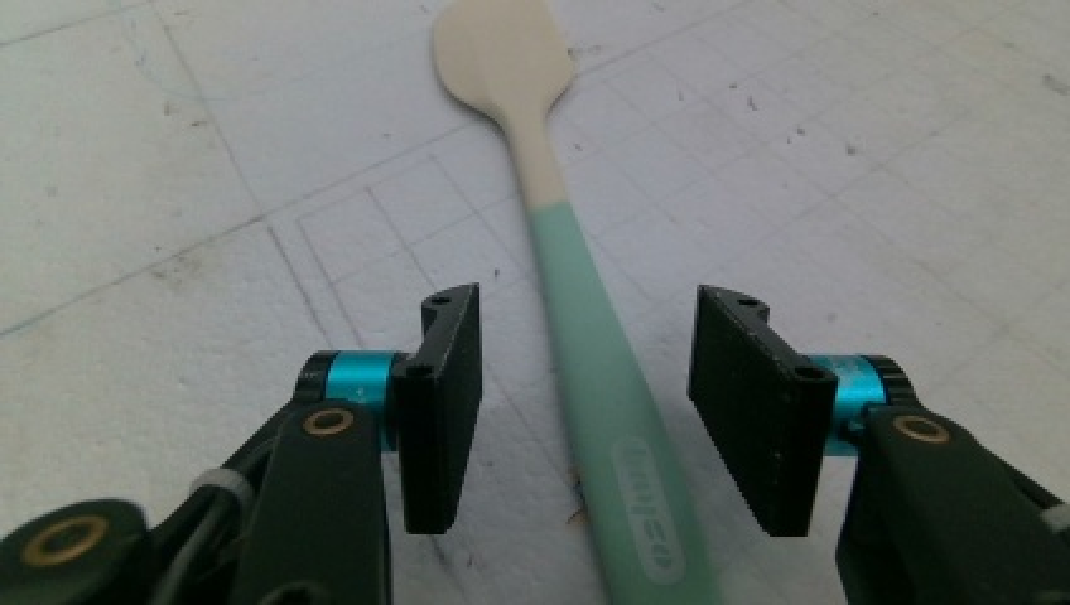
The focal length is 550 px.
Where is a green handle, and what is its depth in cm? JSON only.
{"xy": [647, 533], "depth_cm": 9.6}
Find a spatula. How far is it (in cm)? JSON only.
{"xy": [503, 61], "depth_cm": 17.5}
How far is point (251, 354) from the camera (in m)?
0.12
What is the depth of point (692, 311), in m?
0.12
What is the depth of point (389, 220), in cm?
14.0
